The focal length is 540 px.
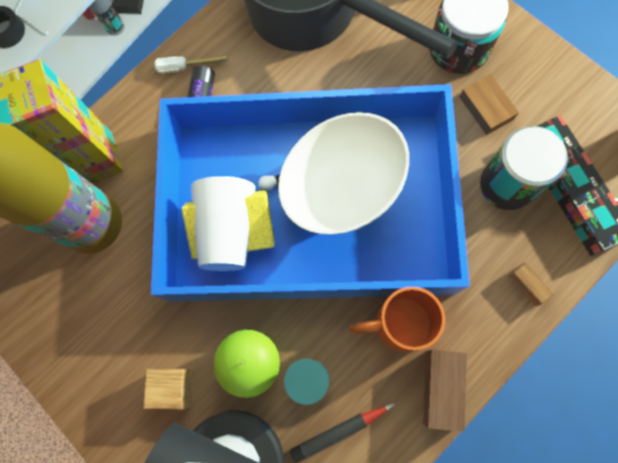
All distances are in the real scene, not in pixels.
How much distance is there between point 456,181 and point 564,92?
0.801 ft

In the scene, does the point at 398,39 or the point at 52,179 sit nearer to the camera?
the point at 52,179

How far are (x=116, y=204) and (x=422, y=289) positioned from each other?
43.4 cm

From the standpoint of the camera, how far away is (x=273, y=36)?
2.576 ft

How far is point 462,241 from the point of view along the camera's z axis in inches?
25.61

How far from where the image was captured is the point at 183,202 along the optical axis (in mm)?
756

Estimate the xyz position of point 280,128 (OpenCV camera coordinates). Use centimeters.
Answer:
(-4.1, -14.7, 77.5)

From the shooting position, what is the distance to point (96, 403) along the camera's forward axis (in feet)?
2.29

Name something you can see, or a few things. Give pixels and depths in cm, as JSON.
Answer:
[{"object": "can", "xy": [523, 167], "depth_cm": 63.2}, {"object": "jar", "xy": [471, 24], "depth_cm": 69.4}, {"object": "box", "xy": [53, 119], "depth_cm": 60.0}]

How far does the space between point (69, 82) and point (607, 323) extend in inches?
73.88

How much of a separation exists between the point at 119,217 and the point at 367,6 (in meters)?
0.44

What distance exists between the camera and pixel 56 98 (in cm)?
59.9

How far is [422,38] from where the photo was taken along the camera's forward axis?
674 millimetres

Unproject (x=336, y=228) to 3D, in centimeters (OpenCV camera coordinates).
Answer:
(3.3, -0.3, 65.3)

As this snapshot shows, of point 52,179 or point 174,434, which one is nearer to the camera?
point 174,434

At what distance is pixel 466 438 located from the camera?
1.53 m

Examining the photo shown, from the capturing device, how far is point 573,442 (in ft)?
4.97

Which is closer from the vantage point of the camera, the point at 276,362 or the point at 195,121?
the point at 276,362
